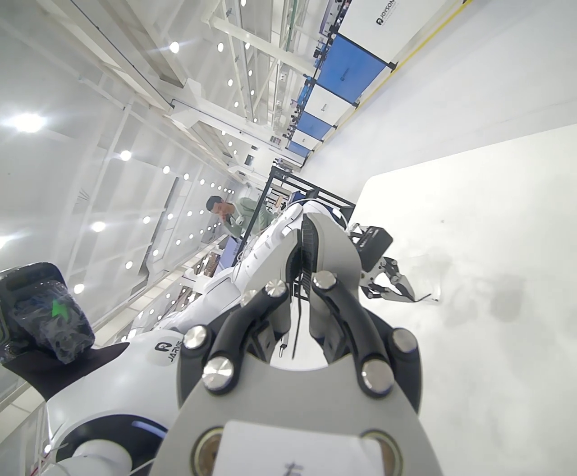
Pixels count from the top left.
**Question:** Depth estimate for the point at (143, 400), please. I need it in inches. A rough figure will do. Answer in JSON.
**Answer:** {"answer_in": 14}

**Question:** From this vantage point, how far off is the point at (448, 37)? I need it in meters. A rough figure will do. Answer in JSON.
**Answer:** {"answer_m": 2.24}

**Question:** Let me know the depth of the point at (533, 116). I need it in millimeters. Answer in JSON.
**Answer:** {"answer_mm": 1080}

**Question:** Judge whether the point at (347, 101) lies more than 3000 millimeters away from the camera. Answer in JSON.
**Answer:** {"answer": true}

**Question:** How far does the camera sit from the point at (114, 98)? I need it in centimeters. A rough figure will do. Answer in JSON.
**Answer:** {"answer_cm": 300}

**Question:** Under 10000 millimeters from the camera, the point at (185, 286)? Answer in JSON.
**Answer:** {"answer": true}

